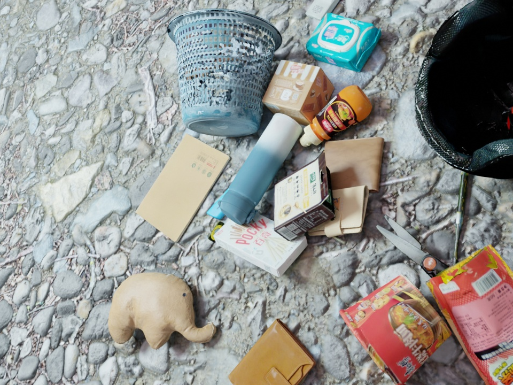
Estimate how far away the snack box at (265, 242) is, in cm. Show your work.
Opposite edges: (221, 221), (294, 260)
True span ≈ 14.9 cm
Span in pixels = √((294 − 221)² + (260 − 221)²) = 83 px
Focal length ≈ 490 px
Distance from the camera = focal length × true span ÷ span in pixels = 490 × 14.9 ÷ 83 = 88.0 cm
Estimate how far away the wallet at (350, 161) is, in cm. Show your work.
Opposite edges: (326, 161), (382, 161)
True span ≈ 10.1 cm
Span in pixels = 382 − 326 = 56 px
Distance from the camera = focal length × true span ÷ span in pixels = 490 × 10.1 ÷ 56 = 88.4 cm
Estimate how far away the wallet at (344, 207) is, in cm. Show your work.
Opposite edges: (308, 231), (361, 231)
True span ≈ 9.1 cm
Span in pixels = 361 − 308 = 53 px
Distance from the camera = focal length × true span ÷ span in pixels = 490 × 9.1 ÷ 53 = 84.1 cm
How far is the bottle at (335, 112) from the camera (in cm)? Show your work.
Opposite edges: (301, 145), (365, 94)
True span ≈ 15.2 cm
Span in pixels = √((365 − 301)² + (145 − 94)²) = 82 px
Distance from the camera = focal length × true span ÷ span in pixels = 490 × 15.2 ÷ 82 = 90.8 cm
